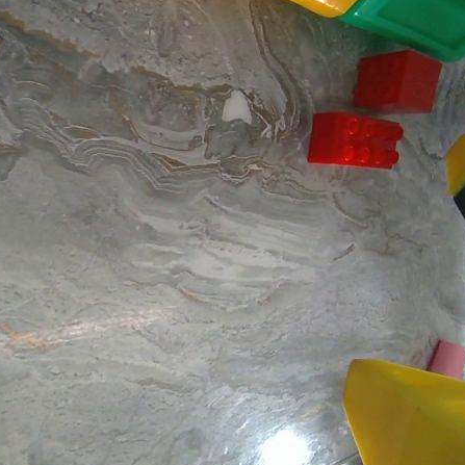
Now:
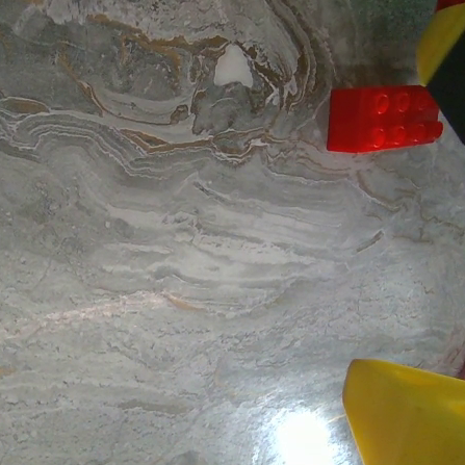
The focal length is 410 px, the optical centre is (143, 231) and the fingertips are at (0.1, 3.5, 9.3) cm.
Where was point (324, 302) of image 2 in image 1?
[306, 302]
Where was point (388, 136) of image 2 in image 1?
[356, 154]
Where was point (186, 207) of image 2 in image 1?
[198, 216]
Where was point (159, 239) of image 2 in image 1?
[176, 242]
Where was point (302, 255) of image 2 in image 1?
[289, 261]
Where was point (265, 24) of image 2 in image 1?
[261, 75]
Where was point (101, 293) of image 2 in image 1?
[129, 284]
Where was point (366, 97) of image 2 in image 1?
[340, 119]
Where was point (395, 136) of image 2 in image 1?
[362, 155]
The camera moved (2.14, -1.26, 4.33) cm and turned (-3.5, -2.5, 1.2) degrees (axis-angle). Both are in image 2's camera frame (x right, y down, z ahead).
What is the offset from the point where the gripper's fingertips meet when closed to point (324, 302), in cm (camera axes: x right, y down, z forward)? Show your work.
Match in image 1: (306, 302)
Lens distortion: small
Without the rotation = (306, 302) rotated by (3.5, 2.5, -1.2) degrees = (327, 274)
Shift in y = 274 - 302 = -28 px
Pixels from centre = 274 - 231 = 43 px
Depth = (focal length · move down - pixels from centre · move ahead) / shift = (410 · (-1.26) - 43 · 4.33) / (-28) = (-516.6 - 186.19) / (-28) = -702.79 / (-28) = 25.1 cm
Right of the camera = (x - centre x) · depth / focal length = (324 - 143) · 25.1 / 410 = 11.1 cm
Down from the camera = (y - centre y) · depth / focal length = (302 - 231) · 25.1 / 410 = 4.3 cm
From the fingertips = (right, down, depth) - fingertips = (11.1, 4.3, 25.1) - (0.1, 3.5, 9.3) = (11.0, 0.8, 15.8) cm
Between the fingers? no
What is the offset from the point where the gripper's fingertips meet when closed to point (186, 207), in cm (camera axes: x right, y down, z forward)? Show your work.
Match in image 1: (198, 216)
Lens distortion: small
Without the rotation = (198, 216) rotated by (3.5, 2.5, -1.2) degrees = (216, 189)
Shift in x = 216 - 186 = 30 px
Pixels from centre = 216 - 143 = 73 px
Depth = (focal length · move right - pixels from centre · move ahead) / shift = (410 · 2.14 - 73 · 4.33) / 30 = (877.4 - 316.09) / 30 = 561.31 / 30 = 18.7 cm
Right of the camera = (x - centre x) · depth / focal length = (186 - 143) · 18.7 / 410 = 2.0 cm
Down from the camera = (y - centre y) · depth / focal length = (207 - 231) · 18.7 / 410 = -1.1 cm
From the fingertips = (right, down, depth) - fingertips = (2.0, -1.1, 18.7) - (0.1, 3.5, 9.3) = (1.9, -4.6, 9.4) cm
Between the fingers? no
